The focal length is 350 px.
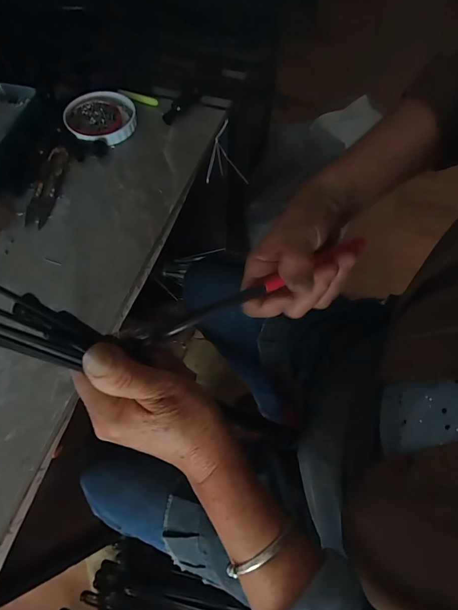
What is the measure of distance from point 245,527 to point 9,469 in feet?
0.637

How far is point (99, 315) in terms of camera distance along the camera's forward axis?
1.131 feet

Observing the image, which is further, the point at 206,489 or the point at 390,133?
the point at 390,133

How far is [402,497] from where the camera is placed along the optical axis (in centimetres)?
20.7

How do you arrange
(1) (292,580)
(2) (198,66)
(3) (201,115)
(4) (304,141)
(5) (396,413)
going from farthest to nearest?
(4) (304,141) → (2) (198,66) → (3) (201,115) → (5) (396,413) → (1) (292,580)

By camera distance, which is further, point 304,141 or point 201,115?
point 304,141

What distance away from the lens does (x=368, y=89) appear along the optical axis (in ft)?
2.811

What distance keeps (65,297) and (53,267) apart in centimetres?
4.0

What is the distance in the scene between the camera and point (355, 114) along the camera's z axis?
744 millimetres

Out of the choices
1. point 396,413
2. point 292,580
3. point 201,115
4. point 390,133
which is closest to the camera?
point 292,580

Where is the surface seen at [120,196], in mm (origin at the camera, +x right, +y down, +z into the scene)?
(-127, -127, 410)

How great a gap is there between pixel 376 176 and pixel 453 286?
15.0 centimetres

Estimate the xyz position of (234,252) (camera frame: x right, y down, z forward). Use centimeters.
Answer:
(1.9, -17.7, 117.1)

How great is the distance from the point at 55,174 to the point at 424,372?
1.417 feet

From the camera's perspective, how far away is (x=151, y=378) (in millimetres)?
216

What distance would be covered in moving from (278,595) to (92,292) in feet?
0.943

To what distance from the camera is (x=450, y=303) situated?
21.1 cm

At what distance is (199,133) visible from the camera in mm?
457

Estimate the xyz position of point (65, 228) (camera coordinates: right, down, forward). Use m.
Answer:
(-0.180, -0.084, 0.386)

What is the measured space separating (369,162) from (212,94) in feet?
0.979

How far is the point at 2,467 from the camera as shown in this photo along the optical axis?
28.1 cm

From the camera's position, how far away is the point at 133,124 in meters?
0.454

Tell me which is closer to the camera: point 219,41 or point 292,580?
point 292,580
